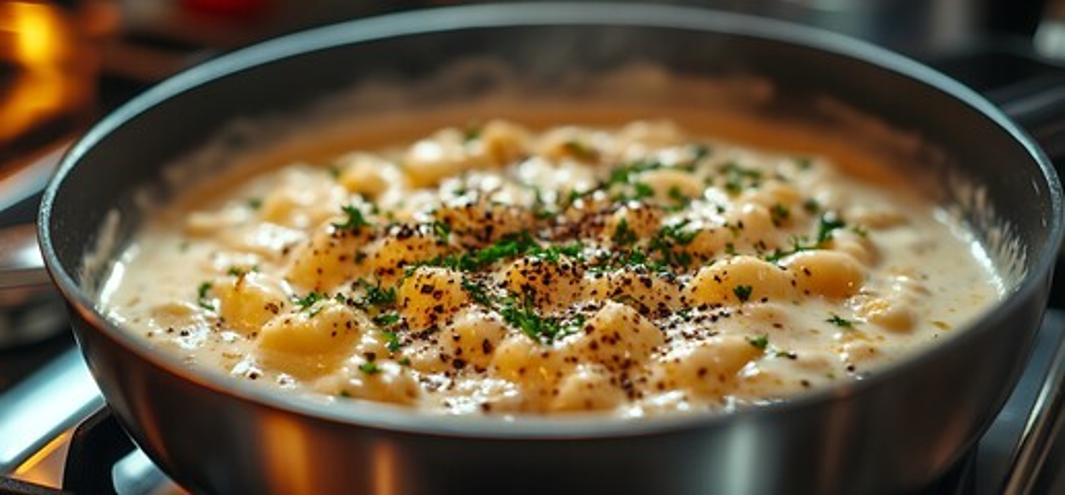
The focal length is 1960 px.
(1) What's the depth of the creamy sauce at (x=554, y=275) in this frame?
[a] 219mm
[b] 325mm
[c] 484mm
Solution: c
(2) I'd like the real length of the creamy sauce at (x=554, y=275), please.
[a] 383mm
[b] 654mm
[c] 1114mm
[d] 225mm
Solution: d
